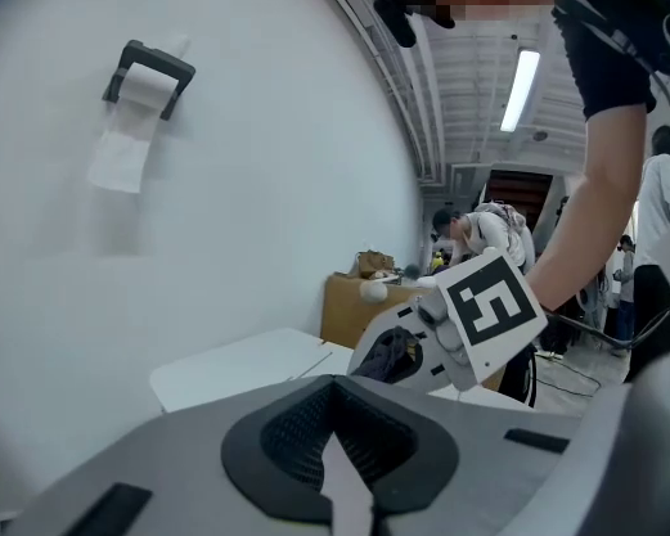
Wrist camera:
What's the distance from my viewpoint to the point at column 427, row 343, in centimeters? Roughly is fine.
Its depth is about 16 centimeters.
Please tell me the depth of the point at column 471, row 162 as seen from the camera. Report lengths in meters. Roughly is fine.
Maybe 3.20 meters.
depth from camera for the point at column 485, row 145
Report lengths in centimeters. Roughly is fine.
Looks like 274 centimeters.
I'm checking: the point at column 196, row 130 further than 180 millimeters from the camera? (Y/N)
Y
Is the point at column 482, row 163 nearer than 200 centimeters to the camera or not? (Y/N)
N
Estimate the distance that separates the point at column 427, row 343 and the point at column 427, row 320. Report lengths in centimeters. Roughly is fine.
About 2 centimeters, straight-line.
